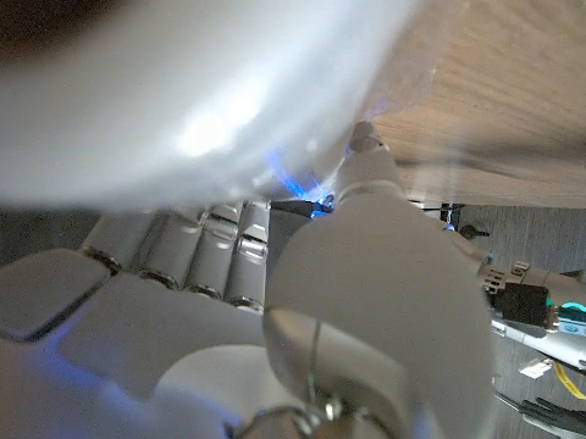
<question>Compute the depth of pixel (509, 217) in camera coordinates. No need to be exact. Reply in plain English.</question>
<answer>Pixel (509, 217) sits 207cm from the camera.</answer>
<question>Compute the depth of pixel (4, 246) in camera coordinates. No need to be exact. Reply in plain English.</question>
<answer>Pixel (4, 246) sits 52cm from the camera.</answer>
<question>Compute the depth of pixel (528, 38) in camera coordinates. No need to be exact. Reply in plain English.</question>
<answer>Pixel (528, 38) sits 10cm from the camera.</answer>
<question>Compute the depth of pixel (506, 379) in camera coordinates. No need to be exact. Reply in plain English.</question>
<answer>Pixel (506, 379) sits 183cm from the camera.</answer>
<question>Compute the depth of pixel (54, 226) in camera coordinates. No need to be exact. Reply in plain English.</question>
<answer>Pixel (54, 226) sits 56cm from the camera.</answer>
